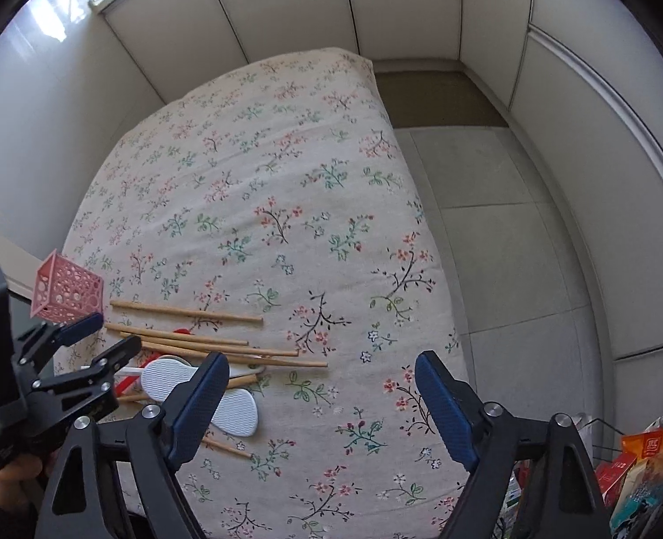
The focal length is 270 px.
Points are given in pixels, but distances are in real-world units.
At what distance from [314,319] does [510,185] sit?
690 mm

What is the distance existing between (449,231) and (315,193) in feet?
1.39

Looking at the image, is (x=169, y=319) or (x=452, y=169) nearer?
(x=169, y=319)

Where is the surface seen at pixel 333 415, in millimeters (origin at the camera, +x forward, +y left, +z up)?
(200, -2, -120)

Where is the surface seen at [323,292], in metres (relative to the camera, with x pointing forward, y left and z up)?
(0.240, 0.007, -0.020)

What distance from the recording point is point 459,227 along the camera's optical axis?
586 millimetres

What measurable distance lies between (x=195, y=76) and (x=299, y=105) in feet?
2.63

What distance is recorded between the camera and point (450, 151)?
0.68 meters

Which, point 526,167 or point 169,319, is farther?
point 526,167

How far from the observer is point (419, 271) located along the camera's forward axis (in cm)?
23.0

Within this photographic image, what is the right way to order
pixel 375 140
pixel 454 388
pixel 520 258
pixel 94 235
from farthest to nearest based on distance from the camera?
1. pixel 520 258
2. pixel 94 235
3. pixel 375 140
4. pixel 454 388

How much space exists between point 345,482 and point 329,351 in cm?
11.9

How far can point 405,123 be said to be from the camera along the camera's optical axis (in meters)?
0.75

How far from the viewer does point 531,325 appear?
1.544 ft

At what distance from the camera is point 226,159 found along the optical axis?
340 mm

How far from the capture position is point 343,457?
0.606 ft

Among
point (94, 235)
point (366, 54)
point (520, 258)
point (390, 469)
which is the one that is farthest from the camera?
point (366, 54)

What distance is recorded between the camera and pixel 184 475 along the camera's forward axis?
0.623 feet

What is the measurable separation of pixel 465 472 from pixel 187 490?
0.896 feet

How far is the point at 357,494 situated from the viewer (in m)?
0.17

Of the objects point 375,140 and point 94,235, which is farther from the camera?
point 94,235

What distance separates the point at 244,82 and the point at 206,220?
1.100ft

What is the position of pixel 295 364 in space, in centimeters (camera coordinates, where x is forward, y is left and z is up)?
(21.4, 2.9, -7.8)
